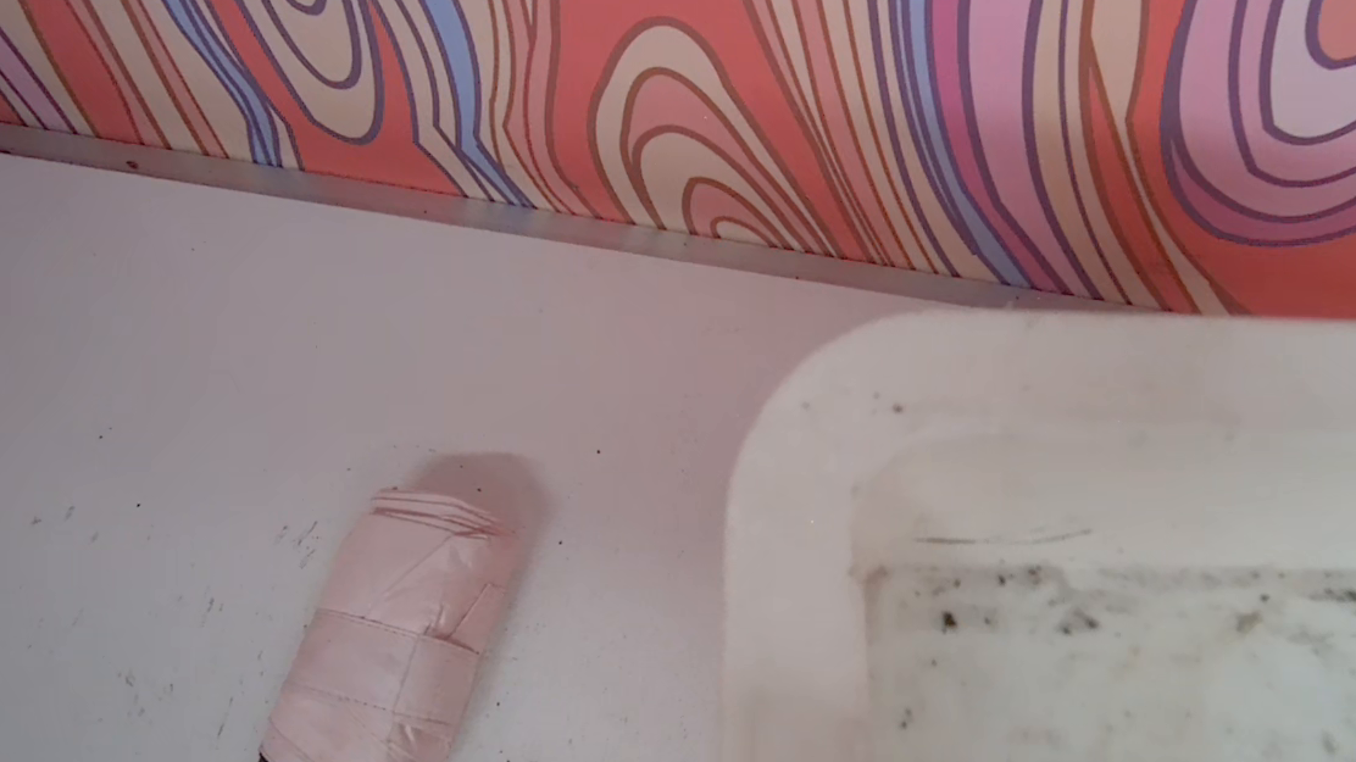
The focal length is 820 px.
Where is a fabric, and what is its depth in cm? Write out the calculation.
Pixel: (413, 595)
Edges: (285, 680), (450, 748)
Span in pixels = √((450 − 285)² + (748 − 680)²) = 178 px
Actual span ≈ 6.5 cm
Depth = focal length × actual span / span in pixels = 820 × 6.5 / 178 = 29.9 cm
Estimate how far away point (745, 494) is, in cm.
9.2
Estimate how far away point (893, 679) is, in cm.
11.4
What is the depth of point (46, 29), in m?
0.423
